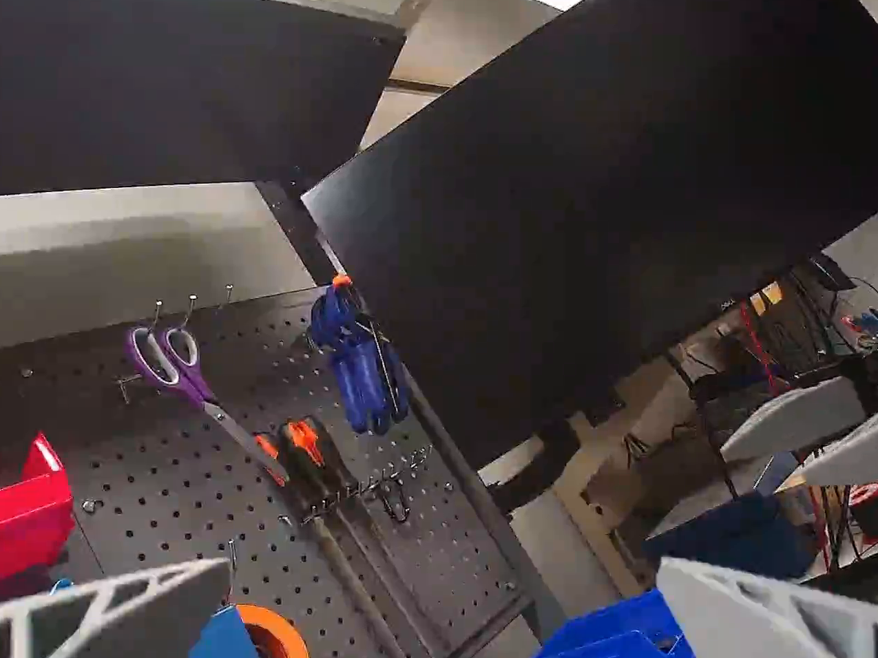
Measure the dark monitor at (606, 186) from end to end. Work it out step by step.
Real span: about 60.1 cm
Edge pixels: (386, 330), (869, 15)
Apparent span = sqrt((869 - 386)^2 + (330 - 15)^2) = 577 px
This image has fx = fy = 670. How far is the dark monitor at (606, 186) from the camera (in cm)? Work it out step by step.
Distance = focal length * real span / apparent span = 670 * 60.1 / 577 = 69.8 cm
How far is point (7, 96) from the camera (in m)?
0.581
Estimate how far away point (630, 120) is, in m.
0.661
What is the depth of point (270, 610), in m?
0.663
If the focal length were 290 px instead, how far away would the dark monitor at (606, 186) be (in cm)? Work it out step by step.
Distance = focal length * real span / apparent span = 290 * 60.1 / 577 = 30.2 cm
